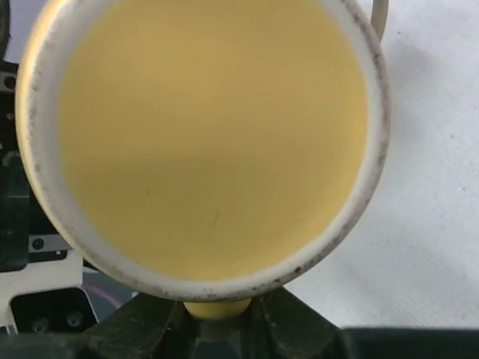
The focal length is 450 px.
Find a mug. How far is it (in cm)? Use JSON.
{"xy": [203, 95], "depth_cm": 8.2}
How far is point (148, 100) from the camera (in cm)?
8.1
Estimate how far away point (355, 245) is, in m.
0.420
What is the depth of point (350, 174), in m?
0.088
